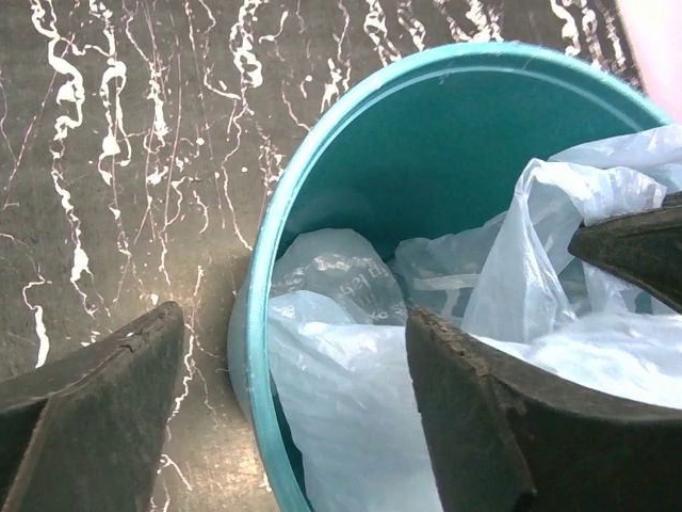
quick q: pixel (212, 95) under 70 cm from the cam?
Yes
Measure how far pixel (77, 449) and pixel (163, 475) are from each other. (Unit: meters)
Approx. 0.337 m
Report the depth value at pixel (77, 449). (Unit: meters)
Approx. 0.075 m
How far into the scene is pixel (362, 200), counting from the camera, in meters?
Approx. 0.329 m
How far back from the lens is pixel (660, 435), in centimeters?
Approx. 4.8 cm
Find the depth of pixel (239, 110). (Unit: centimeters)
Approx. 44.7 cm
